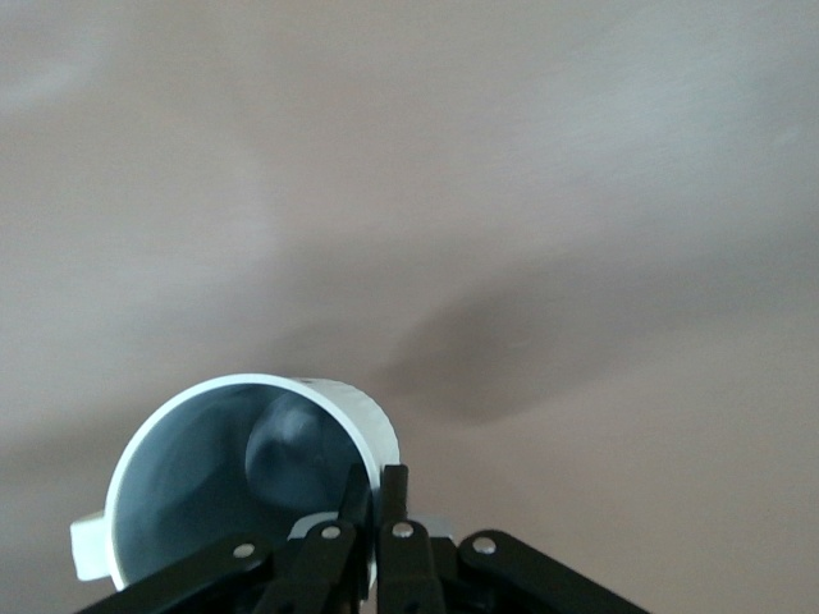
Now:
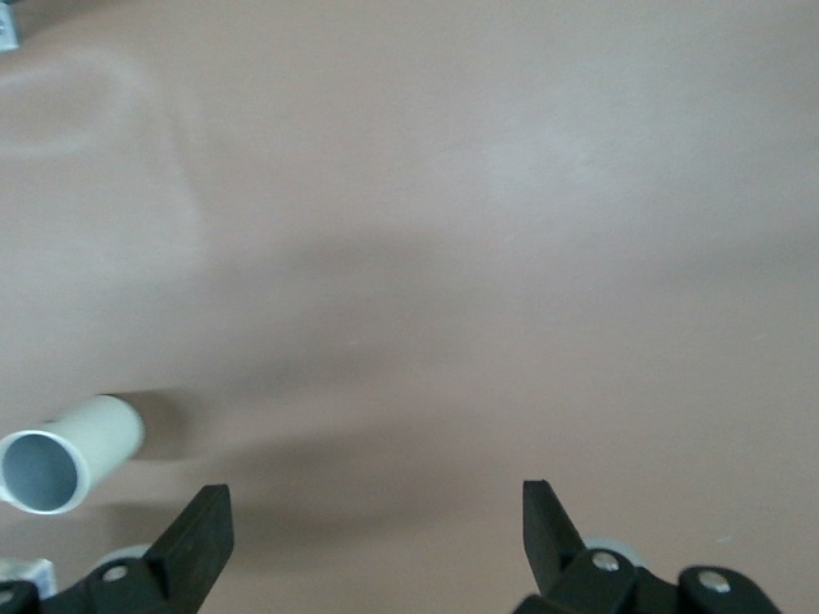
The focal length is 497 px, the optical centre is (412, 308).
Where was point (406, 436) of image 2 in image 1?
[612, 486]
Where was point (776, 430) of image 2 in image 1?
out of view
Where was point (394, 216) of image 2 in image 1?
[579, 127]
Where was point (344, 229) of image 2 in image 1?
[495, 160]
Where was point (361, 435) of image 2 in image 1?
[539, 489]
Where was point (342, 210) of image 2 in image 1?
[489, 128]
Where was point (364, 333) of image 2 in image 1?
[536, 328]
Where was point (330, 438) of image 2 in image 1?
[490, 495]
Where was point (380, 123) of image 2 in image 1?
out of view
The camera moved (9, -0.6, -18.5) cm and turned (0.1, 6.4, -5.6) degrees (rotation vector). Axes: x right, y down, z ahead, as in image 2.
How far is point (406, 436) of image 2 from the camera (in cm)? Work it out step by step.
Match in image 1: (612, 486)
Lens distortion: small
Without the rotation = (612, 486) rotated by (-0.1, -6.4, 5.6) degrees = (533, 496)
Shift in x = 533 - 406 = 127 px
Pixels from centre = 533 - 412 = 121 px
Depth = (focal length * move right - pixels from centre * move ahead) / shift = (497 * 9 - 121 * (-18.5)) / 127 = (4473 - (-2238.5)) / 127 = 6711.5 / 127 = 52.8 cm
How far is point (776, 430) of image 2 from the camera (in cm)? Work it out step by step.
Match in image 1: out of view, so can't triangulate
Depth by eye: about 49.7 cm
